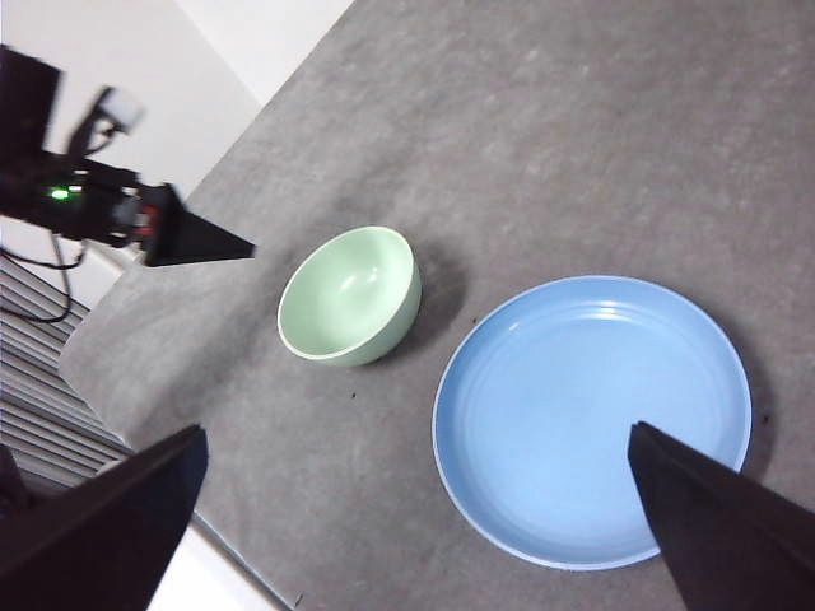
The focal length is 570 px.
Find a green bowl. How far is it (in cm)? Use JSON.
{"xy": [349, 302], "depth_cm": 55.4}
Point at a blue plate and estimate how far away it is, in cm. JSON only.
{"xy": [583, 357], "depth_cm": 40.5}
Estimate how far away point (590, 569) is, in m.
0.32
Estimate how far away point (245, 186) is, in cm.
77.3
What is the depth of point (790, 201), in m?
0.40
